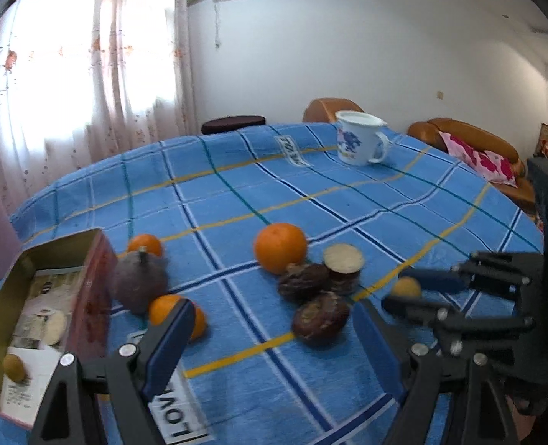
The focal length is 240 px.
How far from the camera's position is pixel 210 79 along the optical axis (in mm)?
2133

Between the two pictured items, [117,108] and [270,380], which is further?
[117,108]

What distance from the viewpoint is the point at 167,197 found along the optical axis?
333 millimetres

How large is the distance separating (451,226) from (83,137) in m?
1.521

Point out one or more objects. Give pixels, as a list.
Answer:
- pale round slice (54, 322)
- small yellow fruit (14, 367)
- small orange (145, 245)

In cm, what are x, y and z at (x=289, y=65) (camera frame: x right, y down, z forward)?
(16.4, -164.5, 204.3)

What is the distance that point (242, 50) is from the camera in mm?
1963

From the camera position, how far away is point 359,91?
2134mm

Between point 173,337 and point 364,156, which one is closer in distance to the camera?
point 173,337

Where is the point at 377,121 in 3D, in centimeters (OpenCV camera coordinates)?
(20.5, -20.5, 40.6)

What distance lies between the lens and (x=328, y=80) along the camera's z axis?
2.103 meters

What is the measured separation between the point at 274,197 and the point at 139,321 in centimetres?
22.8

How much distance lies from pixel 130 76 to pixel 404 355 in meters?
1.853

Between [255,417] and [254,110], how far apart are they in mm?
2592

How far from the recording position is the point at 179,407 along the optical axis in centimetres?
10.1

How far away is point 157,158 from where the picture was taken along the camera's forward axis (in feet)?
1.230

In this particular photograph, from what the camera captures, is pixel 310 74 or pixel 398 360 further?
pixel 310 74

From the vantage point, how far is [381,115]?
2.242 m
